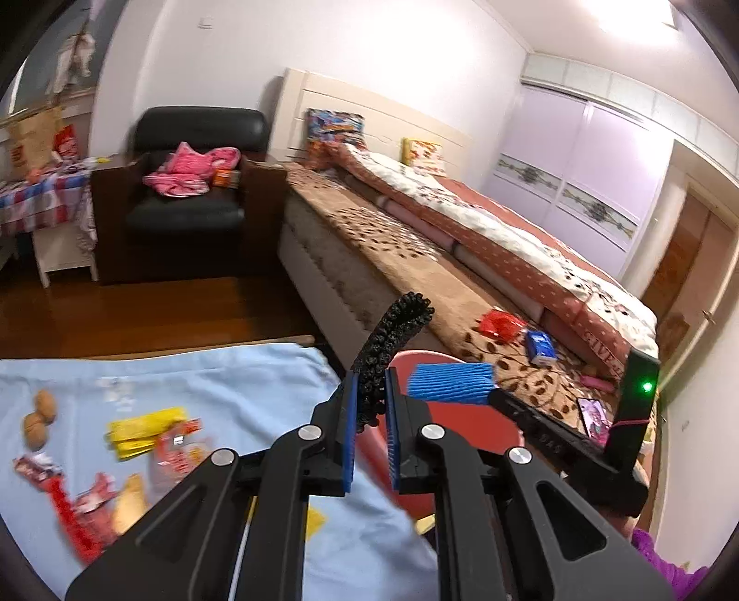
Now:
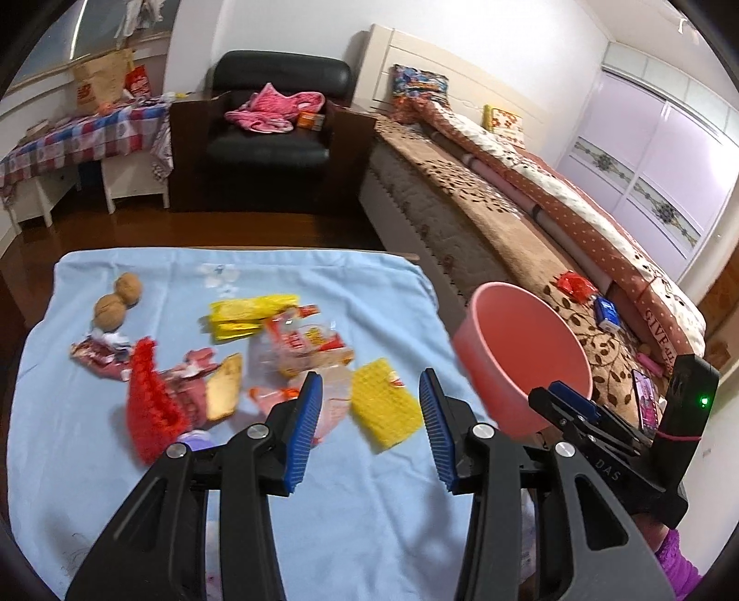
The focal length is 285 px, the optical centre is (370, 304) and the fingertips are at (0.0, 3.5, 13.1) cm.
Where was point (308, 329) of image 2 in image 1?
[192, 447]
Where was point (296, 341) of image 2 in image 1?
[181, 462]
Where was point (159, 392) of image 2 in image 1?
[73, 523]
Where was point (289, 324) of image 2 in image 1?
[177, 441]
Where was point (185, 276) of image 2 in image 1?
[89, 391]
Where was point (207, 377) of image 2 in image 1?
[109, 504]
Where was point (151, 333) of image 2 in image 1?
[68, 451]
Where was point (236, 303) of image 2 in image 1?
[130, 423]
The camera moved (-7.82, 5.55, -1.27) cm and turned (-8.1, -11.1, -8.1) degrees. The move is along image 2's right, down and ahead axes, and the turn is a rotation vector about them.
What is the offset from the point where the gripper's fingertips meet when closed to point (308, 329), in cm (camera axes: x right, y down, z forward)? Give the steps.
Same point in image 1: (192, 447)
Lens distortion: too large to triangulate
Depth by eye ≈ 25.4 cm
Right of the camera = (x - centre x) * depth / focal length = (308 - 370) * 25.4 / 285 = -5.5 cm
Down from the camera = (y - centre y) * depth / focal length = (329 - 304) * 25.4 / 285 = 2.2 cm
From the fingertips = (right, down, depth) - fingertips = (-5.5, 2.2, 25.4) - (0.0, 3.5, 13.1) = (-5.5, -1.3, 12.3) cm
If I closed now, would that point be between the fingertips? no
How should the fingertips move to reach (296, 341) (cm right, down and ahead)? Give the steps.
Same point in image 1: (181, 462)
Lens distortion: too large to triangulate
Depth by eye ≈ 23.9 cm
Right of the camera = (x - centre x) * depth / focal length = (296 - 370) * 23.9 / 285 = -6.2 cm
Down from the camera = (y - centre y) * depth / focal length = (341 - 304) * 23.9 / 285 = 3.1 cm
From the fingertips = (right, down, depth) - fingertips = (-6.2, 3.1, 23.9) - (0.0, 3.5, 13.1) = (-6.2, -0.4, 10.8) cm
If I closed now, would that point be between the fingertips? no
